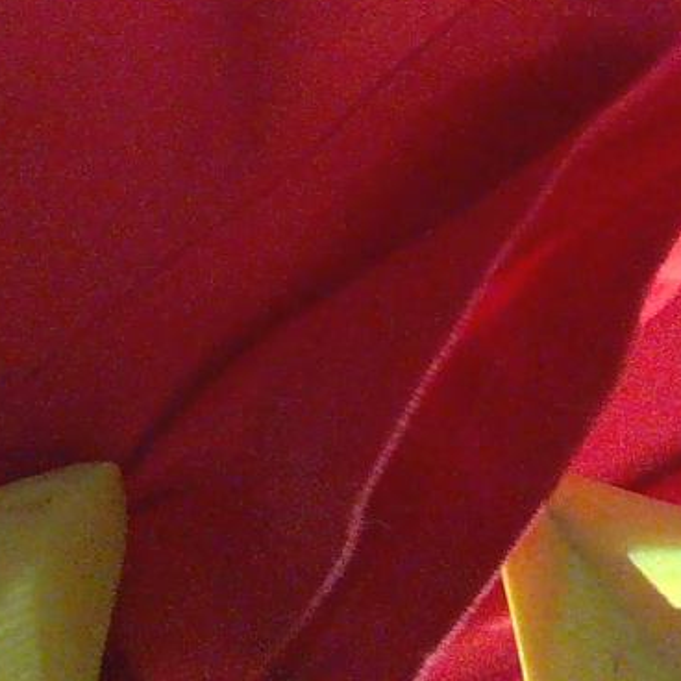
<question>How far do I shift left or right to line up with the red cloth located at x=250, y=150, in cm? Tell me briefly.</question>
<answer>About 0.8 centimetres to the left.</answer>
<question>If I want the jaws centered on the red cloth located at x=250, y=150 vertically in the wrist view, how far up or down do I go, in cm? Tell me briefly.</question>
<answer>Estimate: 4.2 centimetres up.</answer>
<question>Looking down the gripper's axis, how far ahead of the tips is the red cloth located at x=250, y=150, in cm? Tell me briefly.</question>
<answer>1.8 centimetres ahead.</answer>
